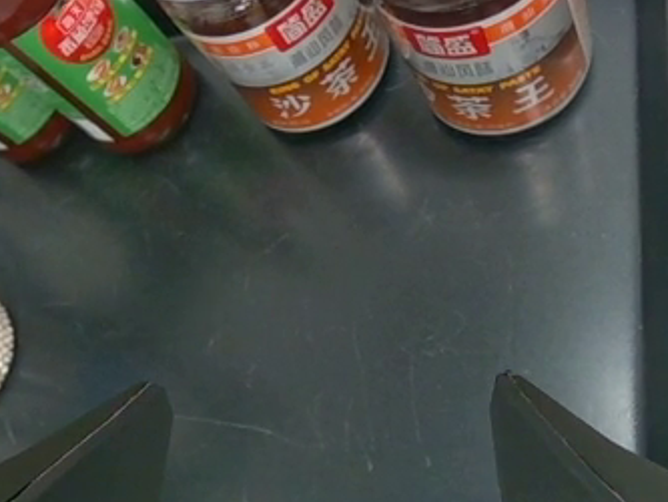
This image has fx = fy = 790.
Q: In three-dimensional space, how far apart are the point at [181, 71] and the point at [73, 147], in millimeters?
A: About 69mm.
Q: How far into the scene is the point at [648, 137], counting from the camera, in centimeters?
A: About 25.7cm.
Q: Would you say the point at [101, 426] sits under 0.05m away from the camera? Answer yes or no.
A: No.
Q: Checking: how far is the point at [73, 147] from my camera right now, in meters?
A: About 0.364m.
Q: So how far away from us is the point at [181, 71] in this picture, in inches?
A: About 13.1in.
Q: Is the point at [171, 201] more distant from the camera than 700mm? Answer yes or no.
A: No.
